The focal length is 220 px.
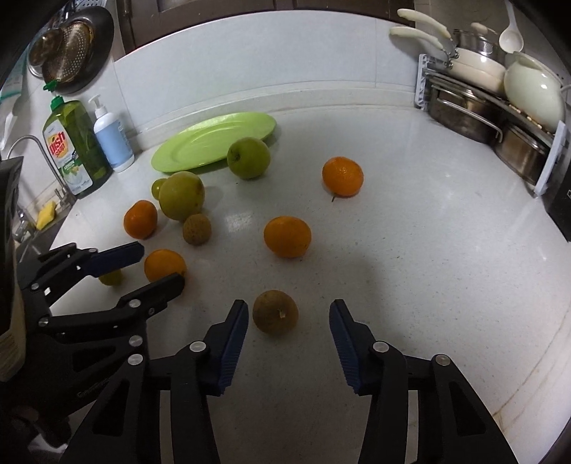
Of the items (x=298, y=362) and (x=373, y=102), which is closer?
(x=298, y=362)

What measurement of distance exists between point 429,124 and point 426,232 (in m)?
0.37

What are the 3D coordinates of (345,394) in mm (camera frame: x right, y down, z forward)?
(34, 87, 104)

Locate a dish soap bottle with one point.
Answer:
(73, 146)

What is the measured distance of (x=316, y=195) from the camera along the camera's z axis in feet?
0.71

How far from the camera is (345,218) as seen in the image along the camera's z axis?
0.19 meters

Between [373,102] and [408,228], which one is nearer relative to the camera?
[408,228]

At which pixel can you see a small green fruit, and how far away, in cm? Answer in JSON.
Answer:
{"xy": [110, 278], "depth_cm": 15.7}

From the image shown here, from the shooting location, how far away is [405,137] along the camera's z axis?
306mm

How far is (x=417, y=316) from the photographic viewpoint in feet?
0.42

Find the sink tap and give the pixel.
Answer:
[46,160]

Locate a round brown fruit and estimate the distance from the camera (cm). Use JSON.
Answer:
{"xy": [274, 316], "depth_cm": 11.9}

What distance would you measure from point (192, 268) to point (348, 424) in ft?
0.54

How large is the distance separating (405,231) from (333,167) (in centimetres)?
8.7

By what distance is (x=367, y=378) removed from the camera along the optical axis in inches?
2.43

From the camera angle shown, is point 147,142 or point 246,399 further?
point 147,142

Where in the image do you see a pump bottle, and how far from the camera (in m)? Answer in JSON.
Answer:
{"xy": [112, 141], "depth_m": 0.293}

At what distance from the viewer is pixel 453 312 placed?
125 millimetres

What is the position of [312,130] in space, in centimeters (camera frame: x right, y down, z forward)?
(3.9, -19.2, 33.0)

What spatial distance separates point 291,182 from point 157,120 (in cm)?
38.7

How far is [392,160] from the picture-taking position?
0.837ft

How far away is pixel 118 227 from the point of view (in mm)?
225
